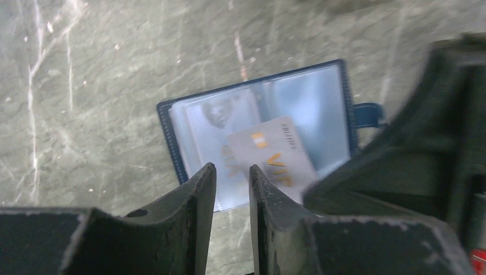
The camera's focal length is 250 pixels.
fingertips to the card holder at column 302, row 94 along approach axis (m)	0.072
the card holder at column 302, row 94 L/R	right
